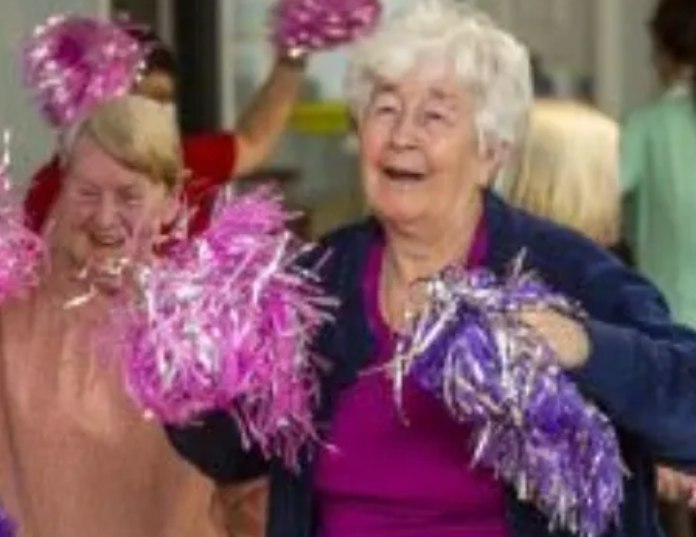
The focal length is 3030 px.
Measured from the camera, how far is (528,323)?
8.22 feet

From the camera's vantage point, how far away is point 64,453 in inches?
120

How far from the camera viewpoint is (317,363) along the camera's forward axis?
2806 mm

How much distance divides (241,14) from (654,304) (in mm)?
5601

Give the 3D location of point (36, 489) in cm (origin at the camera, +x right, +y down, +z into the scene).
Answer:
(-32, 22, 307)

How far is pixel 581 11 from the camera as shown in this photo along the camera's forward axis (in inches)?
374

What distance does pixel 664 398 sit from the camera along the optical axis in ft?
8.71

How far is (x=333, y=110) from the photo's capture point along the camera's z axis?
843 centimetres

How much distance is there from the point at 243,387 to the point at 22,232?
0.35 m

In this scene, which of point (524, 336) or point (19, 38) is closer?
point (524, 336)

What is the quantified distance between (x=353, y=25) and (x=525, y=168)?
4.05ft

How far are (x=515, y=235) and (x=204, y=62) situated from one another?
17.8 feet

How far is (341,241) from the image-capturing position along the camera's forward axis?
292 centimetres

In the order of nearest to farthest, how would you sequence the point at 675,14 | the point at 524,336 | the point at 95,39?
the point at 524,336, the point at 95,39, the point at 675,14

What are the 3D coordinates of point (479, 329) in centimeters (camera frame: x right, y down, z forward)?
(11, 5, 245)

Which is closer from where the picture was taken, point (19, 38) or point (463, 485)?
point (463, 485)

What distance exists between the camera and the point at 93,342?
117 inches

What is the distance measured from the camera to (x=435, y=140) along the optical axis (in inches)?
109

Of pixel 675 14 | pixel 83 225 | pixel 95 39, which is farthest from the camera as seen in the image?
pixel 675 14

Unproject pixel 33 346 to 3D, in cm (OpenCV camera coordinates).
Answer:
(-32, 8, 308)

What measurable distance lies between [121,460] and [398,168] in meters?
0.50

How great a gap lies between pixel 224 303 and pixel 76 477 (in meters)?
0.56
